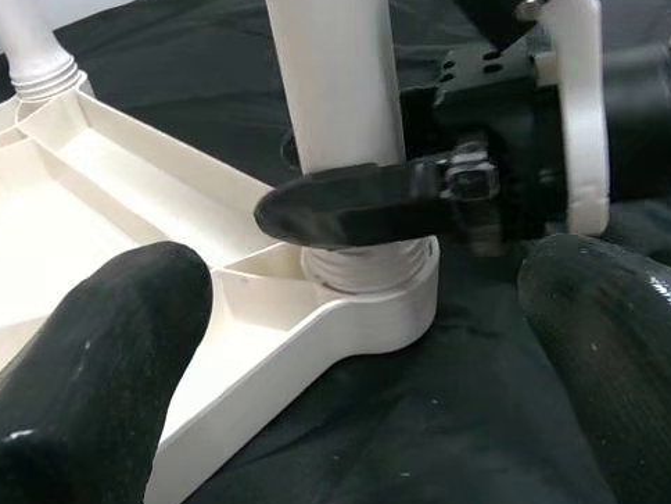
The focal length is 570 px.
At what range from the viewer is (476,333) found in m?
0.239

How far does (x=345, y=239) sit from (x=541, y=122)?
0.224 feet

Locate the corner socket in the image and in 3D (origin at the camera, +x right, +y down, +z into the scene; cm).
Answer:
(375, 285), at (1.4, 1.2, 21.1)

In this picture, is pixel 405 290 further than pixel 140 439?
Yes

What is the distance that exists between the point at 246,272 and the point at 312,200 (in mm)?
64

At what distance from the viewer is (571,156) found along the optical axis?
15.9 cm

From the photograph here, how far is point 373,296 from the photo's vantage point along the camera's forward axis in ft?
0.699

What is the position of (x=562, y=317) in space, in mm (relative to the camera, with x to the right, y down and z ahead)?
(34, 10, 87)

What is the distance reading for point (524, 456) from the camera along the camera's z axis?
7.70 inches

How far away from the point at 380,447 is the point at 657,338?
0.156 meters

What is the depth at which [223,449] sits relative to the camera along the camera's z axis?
197mm

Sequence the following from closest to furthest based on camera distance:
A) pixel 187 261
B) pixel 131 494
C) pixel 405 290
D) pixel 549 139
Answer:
pixel 131 494, pixel 187 261, pixel 549 139, pixel 405 290

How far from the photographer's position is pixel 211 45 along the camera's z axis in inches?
19.66

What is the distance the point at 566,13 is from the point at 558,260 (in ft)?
0.284

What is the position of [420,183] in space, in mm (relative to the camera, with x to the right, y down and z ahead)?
(26, -20, 172)

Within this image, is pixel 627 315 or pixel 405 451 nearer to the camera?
pixel 627 315

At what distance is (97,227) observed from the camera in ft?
1.033

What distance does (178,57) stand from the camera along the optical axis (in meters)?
0.489
